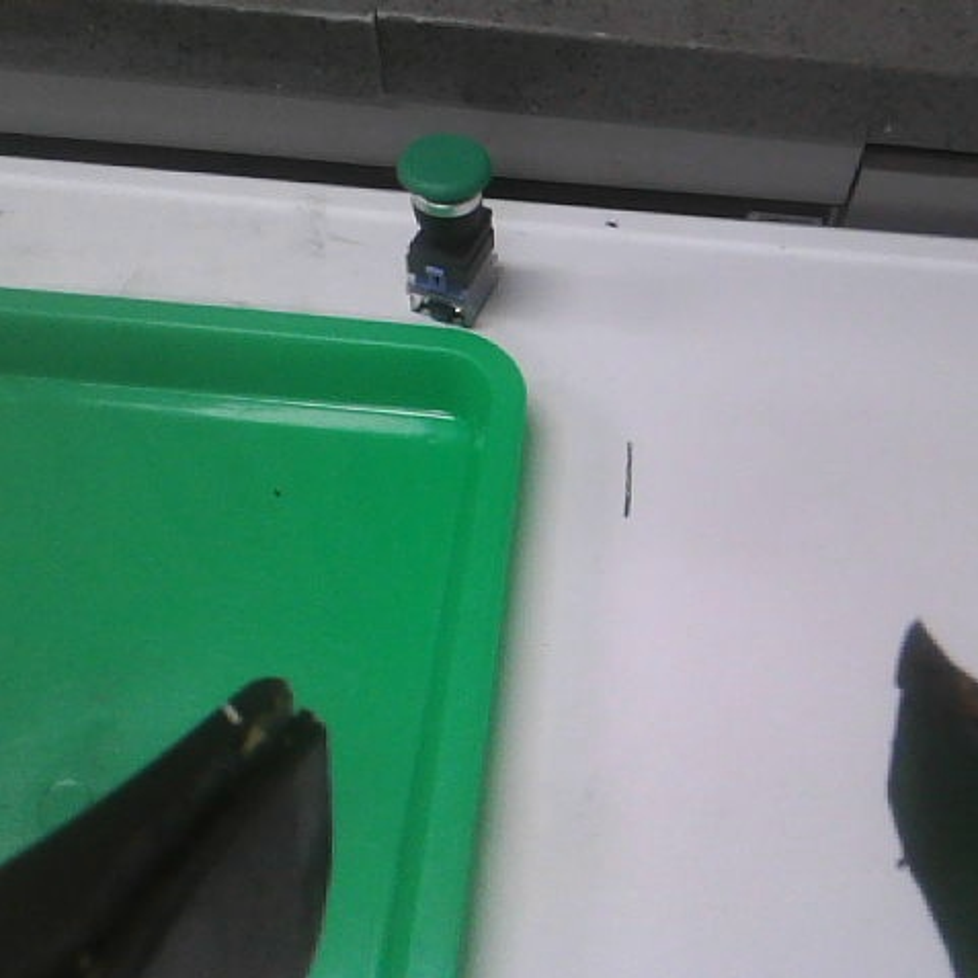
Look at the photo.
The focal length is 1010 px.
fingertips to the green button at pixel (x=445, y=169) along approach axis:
12.6 inches
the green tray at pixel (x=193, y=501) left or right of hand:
left
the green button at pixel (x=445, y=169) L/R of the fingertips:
left
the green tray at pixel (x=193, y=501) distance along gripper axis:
10.2 inches
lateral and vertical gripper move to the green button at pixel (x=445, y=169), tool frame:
left: 2.3 inches / up: 1.6 inches
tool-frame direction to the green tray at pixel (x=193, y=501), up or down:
down
